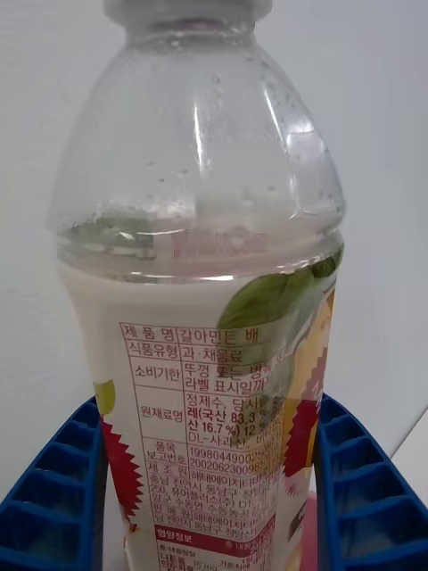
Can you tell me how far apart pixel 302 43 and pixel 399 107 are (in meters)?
0.145

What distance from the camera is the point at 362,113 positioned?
1.019ft

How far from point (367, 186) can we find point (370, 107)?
0.070m

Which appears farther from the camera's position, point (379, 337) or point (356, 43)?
point (379, 337)

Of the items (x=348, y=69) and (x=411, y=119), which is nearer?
(x=348, y=69)

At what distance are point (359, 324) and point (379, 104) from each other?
0.693 feet

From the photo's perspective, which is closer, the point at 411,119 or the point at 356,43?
the point at 356,43

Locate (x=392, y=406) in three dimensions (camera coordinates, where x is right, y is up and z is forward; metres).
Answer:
(0.226, -0.150, 0.437)

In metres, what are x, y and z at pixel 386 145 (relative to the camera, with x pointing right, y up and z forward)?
(0.170, 0.139, 0.341)

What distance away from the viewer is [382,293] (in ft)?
1.237

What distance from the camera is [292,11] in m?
0.252

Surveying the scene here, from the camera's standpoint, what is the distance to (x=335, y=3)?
27.4cm

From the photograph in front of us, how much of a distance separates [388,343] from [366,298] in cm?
8.2

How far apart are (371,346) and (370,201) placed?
0.155 metres

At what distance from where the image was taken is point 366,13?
297 millimetres

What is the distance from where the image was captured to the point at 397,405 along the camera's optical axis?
0.444 metres

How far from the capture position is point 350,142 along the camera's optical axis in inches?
12.10

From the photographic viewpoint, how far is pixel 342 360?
35.4 centimetres

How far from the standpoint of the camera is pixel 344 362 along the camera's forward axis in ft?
1.165

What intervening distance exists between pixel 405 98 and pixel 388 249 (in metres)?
0.150

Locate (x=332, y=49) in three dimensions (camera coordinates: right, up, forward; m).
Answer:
(0.096, 0.191, 0.278)
